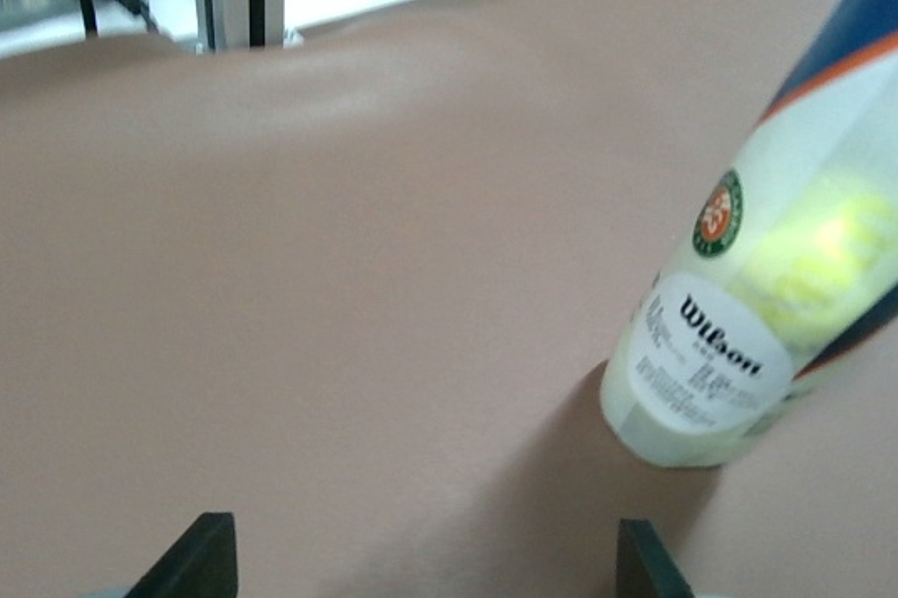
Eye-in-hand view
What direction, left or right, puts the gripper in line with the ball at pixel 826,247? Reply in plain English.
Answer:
For alignment with the ball at pixel 826,247, the direction of travel is right.
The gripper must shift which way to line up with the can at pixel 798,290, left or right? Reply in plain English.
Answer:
With respect to the fingers, the can at pixel 798,290 is located on the right.
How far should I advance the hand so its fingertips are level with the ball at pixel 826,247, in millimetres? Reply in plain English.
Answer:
The fingertips would come level with the ball at pixel 826,247 after a forward move of 31 mm.
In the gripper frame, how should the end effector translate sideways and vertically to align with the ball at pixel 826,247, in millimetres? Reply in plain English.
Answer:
In the gripper frame, pointing the fingers straight at the ball at pixel 826,247 calls for a shift of 115 mm to the right and 79 mm up.
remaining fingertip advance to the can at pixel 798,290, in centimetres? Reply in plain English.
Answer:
Ignoring sideways offset, the can at pixel 798,290 is ahead of the fingertips along the gripper's pointing direction by 4.2 cm.
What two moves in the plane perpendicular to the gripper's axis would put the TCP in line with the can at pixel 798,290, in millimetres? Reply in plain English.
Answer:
The in-plane displacement from the gripper axis to the can at pixel 798,290 amounts to 112 mm to the right and 66 mm up.
